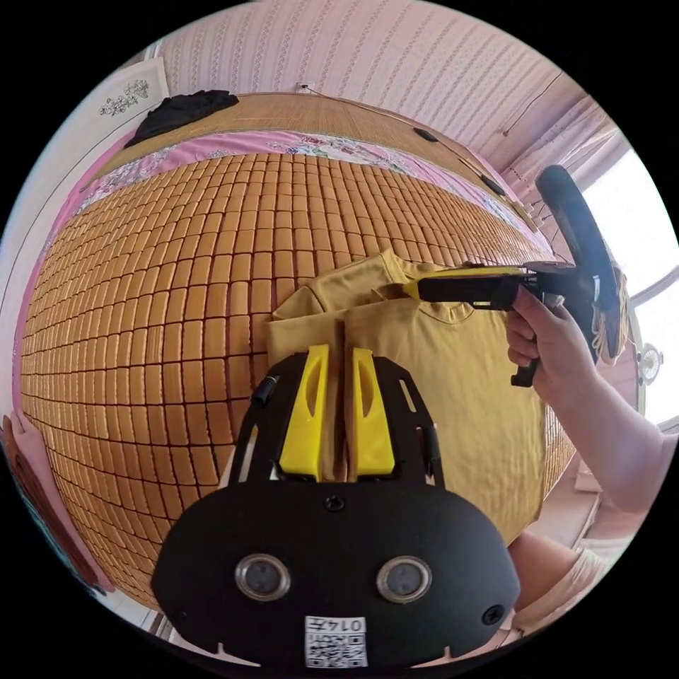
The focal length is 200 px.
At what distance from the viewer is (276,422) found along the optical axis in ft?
0.242

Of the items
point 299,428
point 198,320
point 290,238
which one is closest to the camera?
point 299,428

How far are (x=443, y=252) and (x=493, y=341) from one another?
176 millimetres

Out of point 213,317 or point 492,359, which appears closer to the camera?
point 213,317

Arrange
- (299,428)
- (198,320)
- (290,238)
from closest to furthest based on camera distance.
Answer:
(299,428) < (198,320) < (290,238)

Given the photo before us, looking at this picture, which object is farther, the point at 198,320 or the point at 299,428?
the point at 198,320

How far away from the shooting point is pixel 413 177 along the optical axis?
0.370m

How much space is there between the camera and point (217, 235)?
0.202 m

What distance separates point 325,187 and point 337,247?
0.148 meters

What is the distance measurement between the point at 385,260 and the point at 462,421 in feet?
0.759

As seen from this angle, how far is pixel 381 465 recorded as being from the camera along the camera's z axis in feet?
0.198

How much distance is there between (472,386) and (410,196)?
380 millimetres

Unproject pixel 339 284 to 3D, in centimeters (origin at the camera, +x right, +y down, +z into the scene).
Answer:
(-0.4, -6.9, 21.8)

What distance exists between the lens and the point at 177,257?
181 mm

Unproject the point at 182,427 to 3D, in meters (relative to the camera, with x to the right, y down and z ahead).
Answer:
(-0.153, 0.078, 0.144)

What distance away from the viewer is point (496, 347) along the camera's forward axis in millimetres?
280

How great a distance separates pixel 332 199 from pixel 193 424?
1.162 ft

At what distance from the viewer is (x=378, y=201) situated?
0.979ft

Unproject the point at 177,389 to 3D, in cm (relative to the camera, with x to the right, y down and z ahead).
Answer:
(-15.9, 4.2, 15.2)

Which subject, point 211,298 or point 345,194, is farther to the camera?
point 345,194

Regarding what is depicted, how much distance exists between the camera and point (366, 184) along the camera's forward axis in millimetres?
307

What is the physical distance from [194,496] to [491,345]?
0.444 meters

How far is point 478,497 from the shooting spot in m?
0.199
